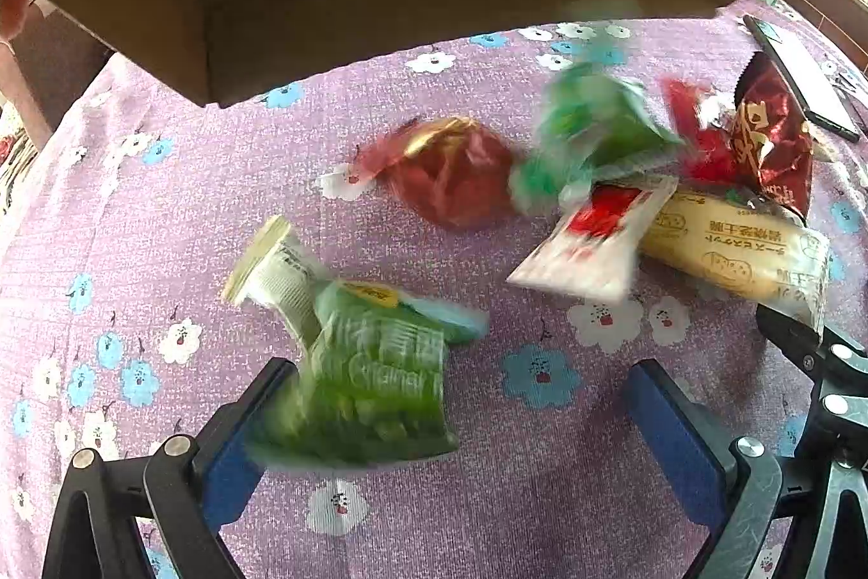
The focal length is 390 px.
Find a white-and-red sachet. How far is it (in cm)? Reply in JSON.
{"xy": [591, 248], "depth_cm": 11.5}
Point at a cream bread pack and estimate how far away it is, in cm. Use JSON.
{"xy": [732, 248], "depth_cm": 10.9}
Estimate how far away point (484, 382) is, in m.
0.113
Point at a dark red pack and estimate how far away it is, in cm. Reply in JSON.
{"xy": [771, 139], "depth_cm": 10.9}
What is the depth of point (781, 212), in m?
0.111
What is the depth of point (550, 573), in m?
0.079
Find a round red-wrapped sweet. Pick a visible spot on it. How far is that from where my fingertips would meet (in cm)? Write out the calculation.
Where the fingertips would meet: at (462, 350), depth ≈ 13.1 cm
Round red-wrapped sweet: at (450, 171), depth ≈ 13.2 cm
Ahead = object depth − fingertip depth = 13.2 − 13.1 = 0.1 cm
Right of the fingertips ≈ -0.4 cm
Down from the fingertips ≈ -6.1 cm
Straight-line distance = √(ahead² + right² + down²) = √(0.1² + (-0.4)² + (-6.1)²) = 6.1 cm
